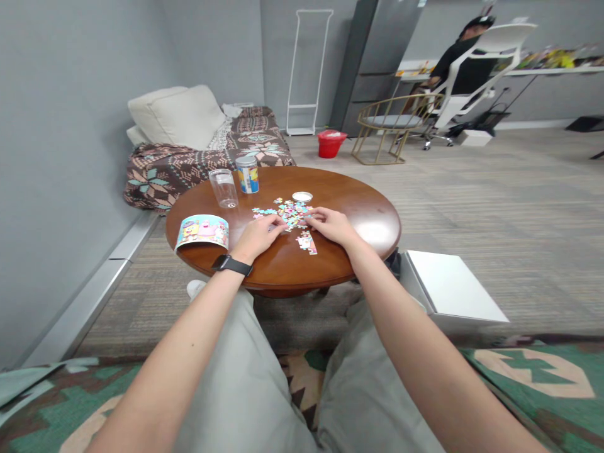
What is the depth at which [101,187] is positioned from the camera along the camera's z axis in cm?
84.2

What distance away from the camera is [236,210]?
21.38 inches

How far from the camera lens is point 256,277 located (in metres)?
0.346

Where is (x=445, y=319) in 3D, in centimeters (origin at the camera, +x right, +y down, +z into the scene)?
(50.4, 44.7, 81.3)

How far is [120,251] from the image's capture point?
35.83 inches

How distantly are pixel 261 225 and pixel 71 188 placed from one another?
1042mm

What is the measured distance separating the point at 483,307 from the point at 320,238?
2.626 ft

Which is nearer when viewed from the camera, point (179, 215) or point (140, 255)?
point (179, 215)

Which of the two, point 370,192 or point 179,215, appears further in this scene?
point 370,192

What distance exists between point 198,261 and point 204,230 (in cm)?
8.2

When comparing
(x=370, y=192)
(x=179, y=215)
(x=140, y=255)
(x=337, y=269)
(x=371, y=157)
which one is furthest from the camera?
(x=371, y=157)

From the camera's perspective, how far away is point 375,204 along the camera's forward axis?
565mm

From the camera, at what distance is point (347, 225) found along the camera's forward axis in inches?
15.69

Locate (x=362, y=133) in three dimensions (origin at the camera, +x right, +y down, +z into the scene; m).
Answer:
(0.632, -1.340, 2.291)

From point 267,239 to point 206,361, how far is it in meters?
0.239

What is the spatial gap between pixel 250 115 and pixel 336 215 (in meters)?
2.741

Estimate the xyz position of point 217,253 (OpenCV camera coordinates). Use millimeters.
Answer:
(-167, 70, 363)

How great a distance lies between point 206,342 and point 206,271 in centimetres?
16.2

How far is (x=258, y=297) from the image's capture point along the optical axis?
859 mm

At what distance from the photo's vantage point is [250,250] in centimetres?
33.3

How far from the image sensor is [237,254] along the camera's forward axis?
326 millimetres

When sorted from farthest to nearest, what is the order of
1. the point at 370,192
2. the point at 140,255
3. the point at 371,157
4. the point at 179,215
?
the point at 371,157 > the point at 140,255 > the point at 370,192 > the point at 179,215
